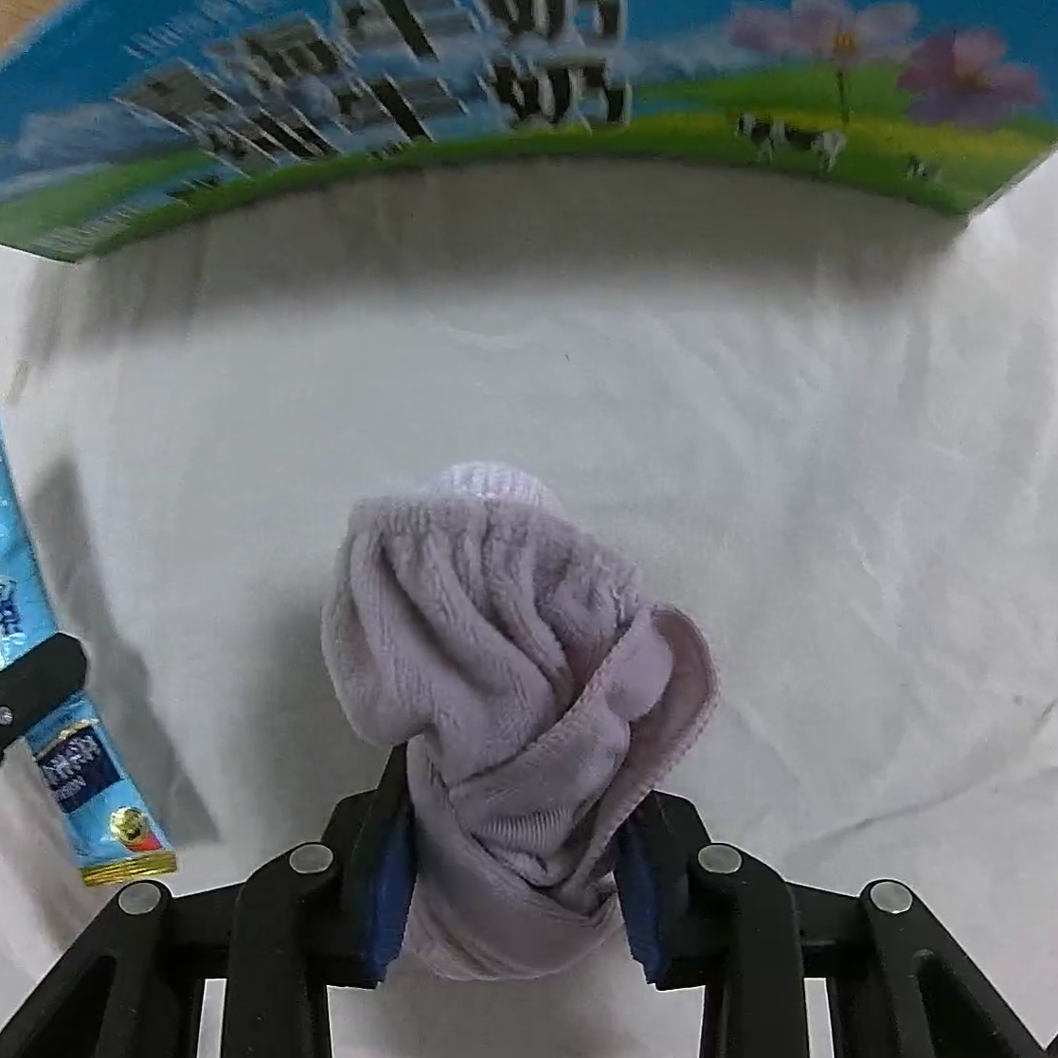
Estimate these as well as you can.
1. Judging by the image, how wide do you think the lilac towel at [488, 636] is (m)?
0.049 meters
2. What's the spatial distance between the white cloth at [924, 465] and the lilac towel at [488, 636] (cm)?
14.0 centimeters
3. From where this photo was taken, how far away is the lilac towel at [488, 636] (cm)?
7.9 centimeters
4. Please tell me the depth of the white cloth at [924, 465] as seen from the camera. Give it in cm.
13.5 centimeters
